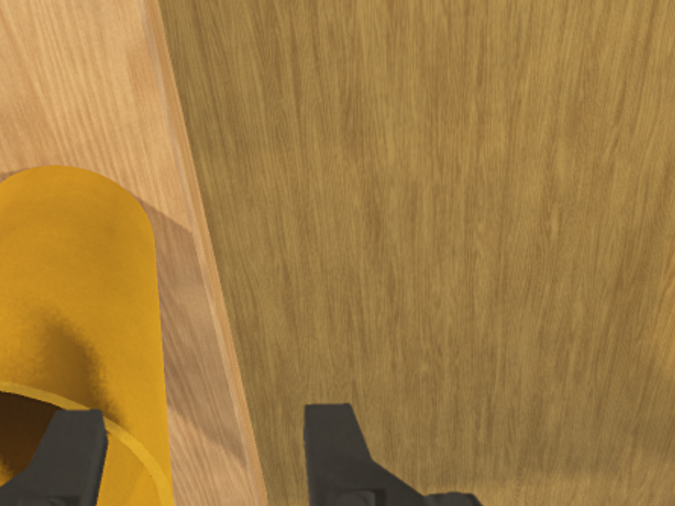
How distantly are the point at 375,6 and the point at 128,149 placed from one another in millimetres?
690

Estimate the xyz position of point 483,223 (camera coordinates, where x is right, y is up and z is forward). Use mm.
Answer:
(207, 43, 1074)

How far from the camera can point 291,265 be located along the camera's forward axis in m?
1.08

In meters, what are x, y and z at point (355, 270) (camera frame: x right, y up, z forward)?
(0.025, -0.026, 1.097)

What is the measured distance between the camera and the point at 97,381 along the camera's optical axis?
0.508 feet

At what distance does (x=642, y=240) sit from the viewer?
3.704 feet

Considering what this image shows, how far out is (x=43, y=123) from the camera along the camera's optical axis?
220 mm

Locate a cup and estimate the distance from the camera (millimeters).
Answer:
(17, 327), 154 millimeters

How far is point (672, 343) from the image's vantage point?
4.175ft

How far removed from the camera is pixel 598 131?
100.4 centimetres

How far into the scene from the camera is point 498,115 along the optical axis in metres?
0.97

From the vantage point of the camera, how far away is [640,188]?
1.07 meters

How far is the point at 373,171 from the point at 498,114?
0.18m
